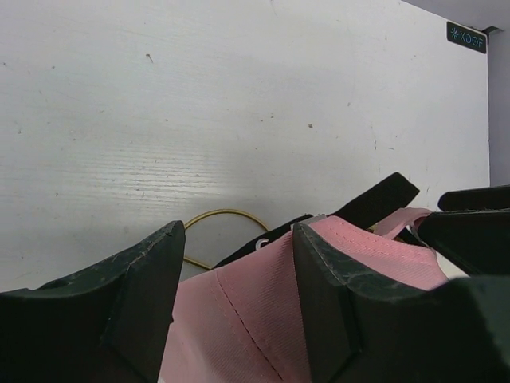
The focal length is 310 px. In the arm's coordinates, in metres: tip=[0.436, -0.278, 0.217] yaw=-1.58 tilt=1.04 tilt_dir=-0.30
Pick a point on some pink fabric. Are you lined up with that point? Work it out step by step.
Pink fabric: pixel (255, 303)
Where the gripper would land if it went straight down: (161, 225)
Offset right in the picture ≈ 0.006 m
Offset up in the picture ≈ -0.033 m
Picture right, in the arm's axes = (cos(yaw), sin(yaw)) = (cos(-1.58), sin(-1.58)) = (-0.009, -1.000)
Picture up, in the arm's axes = (-sin(yaw), cos(yaw)) = (1.000, -0.009)
Move = offset right × picture right + offset up × picture up = 0.006 × (-0.009, -1.000) + (-0.033) × (1.000, -0.009) = (-0.033, -0.006) m
Target = tip + move = (0.436, -0.278) + (-0.033, -0.006) = (0.403, -0.284) m
Length of the move = √((-0.033)² + (-0.006)²) = 0.034 m
Lined up (within 0.02 m)? 0.034 ≥ 0.02, so no
